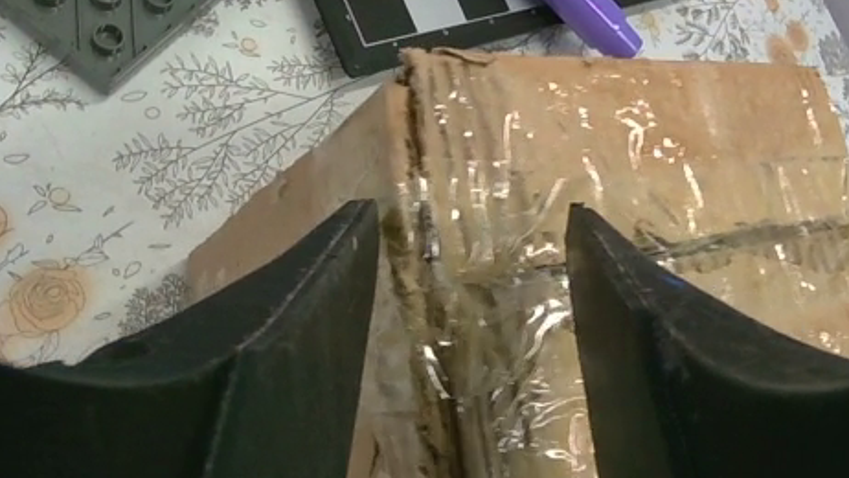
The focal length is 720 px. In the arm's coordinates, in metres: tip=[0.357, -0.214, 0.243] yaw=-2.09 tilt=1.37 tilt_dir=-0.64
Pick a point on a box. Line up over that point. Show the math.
Box: pixel (715, 162)
Where the gripper would land: (469, 221)
Gap right in the picture ~ 0.078 m
Gap up in the picture ~ 0.031 m
Picture right, in the arm's axes = (cos(yaw), sin(yaw)) = (cos(-2.09), sin(-2.09)) = (-0.496, -0.868)
Picture up, in the arm's axes = (-sin(yaw), cos(yaw)) = (0.868, -0.496)
Move = gap right * picture right + gap up * picture up = 0.078 * (-0.496, -0.868) + 0.031 * (0.868, -0.496) = (-0.012, -0.083) m
Goal = tip + move = (0.357, -0.214) + (-0.012, -0.083) = (0.345, -0.297) m
Distance to move = sqrt((-0.012)**2 + (-0.083)**2) = 0.084 m
Lined up before the move (within 0.02 m)? 0.084 >= 0.02, so no
